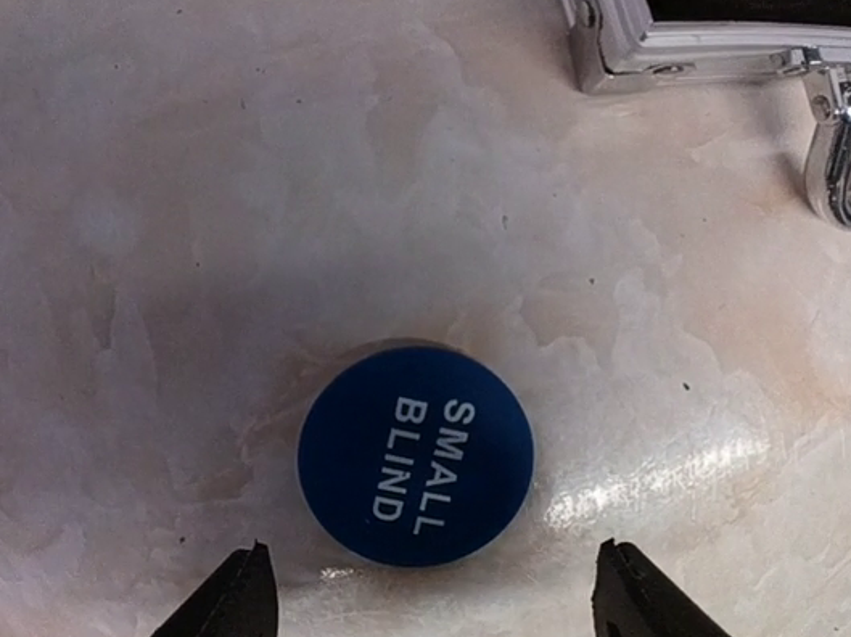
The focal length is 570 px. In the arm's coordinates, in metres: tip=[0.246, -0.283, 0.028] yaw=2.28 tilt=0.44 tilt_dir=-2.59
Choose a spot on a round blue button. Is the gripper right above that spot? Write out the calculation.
Round blue button: pixel (415, 459)
Spot straight below the gripper: (426, 532)
Gap right in the image ≈ -0.002 m
Gap up in the image ≈ 0.018 m
Image right, in the arm's axes = (cos(yaw), sin(yaw)) = (cos(2.28), sin(2.28)) = (-0.651, 0.759)
Image up, in the arm's axes = (-sin(yaw), cos(yaw)) = (-0.759, -0.651)
Move = gap right · image right + gap up · image up = -0.002 · (-0.651, 0.759) + 0.018 · (-0.759, -0.651) = (-0.012, -0.013) m
New position = tip + move = (0.246, -0.283) + (-0.012, -0.013) = (0.234, -0.296) m
Length of the move = √((-0.012)² + (-0.013)²) = 0.018 m
Lined up (within 0.02 m)? 0.018 < 0.02, so yes
